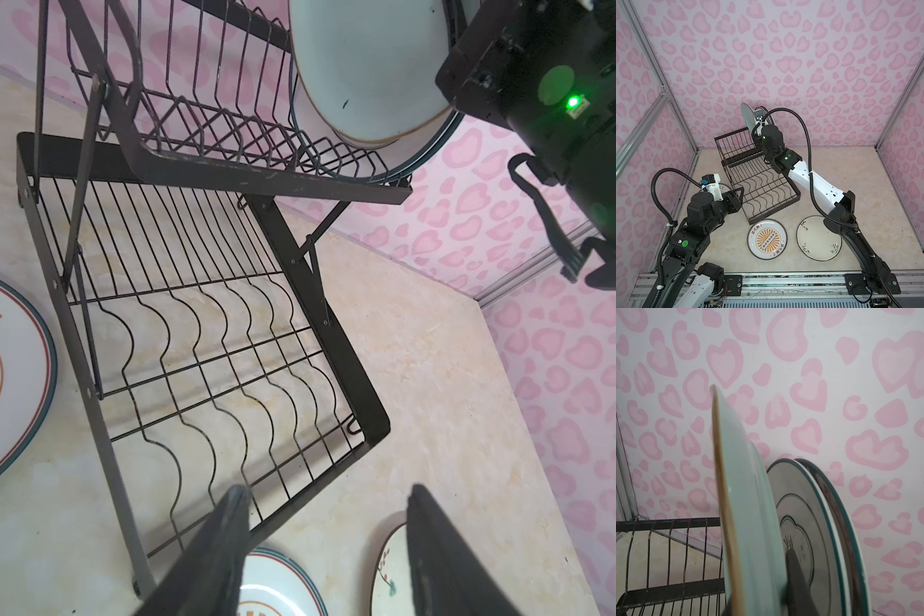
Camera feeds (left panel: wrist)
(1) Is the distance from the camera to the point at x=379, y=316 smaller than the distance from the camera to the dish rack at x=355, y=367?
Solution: no
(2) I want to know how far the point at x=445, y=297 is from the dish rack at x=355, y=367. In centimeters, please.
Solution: approx. 47.4 cm
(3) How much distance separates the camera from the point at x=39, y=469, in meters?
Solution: approx. 0.286 m
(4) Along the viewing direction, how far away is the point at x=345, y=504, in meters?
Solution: approx. 0.411 m
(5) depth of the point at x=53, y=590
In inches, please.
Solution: approx. 10.1 in
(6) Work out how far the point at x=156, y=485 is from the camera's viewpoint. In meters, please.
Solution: approx. 0.319 m
